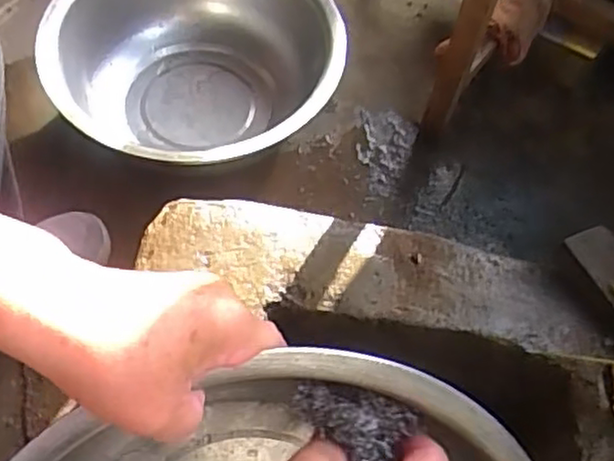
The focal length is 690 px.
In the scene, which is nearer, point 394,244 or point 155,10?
point 394,244

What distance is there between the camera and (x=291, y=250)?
0.574m

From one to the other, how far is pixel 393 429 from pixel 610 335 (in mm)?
307

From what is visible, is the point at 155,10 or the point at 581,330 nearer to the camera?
the point at 581,330

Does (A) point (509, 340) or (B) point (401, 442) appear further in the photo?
(A) point (509, 340)

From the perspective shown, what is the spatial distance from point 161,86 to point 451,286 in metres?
0.454

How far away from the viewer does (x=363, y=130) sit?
83.6 cm

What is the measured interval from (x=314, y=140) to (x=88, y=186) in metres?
0.266

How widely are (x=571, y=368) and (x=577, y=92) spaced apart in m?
0.441

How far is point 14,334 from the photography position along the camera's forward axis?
0.241m

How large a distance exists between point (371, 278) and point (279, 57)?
1.304 ft

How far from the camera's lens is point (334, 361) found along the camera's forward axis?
30.3 cm

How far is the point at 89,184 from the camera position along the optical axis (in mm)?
690

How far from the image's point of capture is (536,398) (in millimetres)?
563

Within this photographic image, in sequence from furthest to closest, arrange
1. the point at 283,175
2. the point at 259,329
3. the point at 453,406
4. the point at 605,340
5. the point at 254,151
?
1. the point at 283,175
2. the point at 254,151
3. the point at 605,340
4. the point at 453,406
5. the point at 259,329

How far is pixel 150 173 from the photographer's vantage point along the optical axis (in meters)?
0.674

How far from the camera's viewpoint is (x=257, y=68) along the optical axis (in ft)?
2.784

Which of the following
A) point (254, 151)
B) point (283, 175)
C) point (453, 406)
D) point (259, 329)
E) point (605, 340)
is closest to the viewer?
point (259, 329)

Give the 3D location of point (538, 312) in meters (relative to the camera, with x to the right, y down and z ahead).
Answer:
(0.190, 0.068, 0.580)

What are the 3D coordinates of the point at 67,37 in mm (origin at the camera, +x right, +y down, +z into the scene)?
(-280, -225, 790)

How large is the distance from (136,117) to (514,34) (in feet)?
1.431

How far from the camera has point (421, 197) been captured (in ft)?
2.593

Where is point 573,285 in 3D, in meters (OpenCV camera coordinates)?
(0.221, 0.046, 0.588)
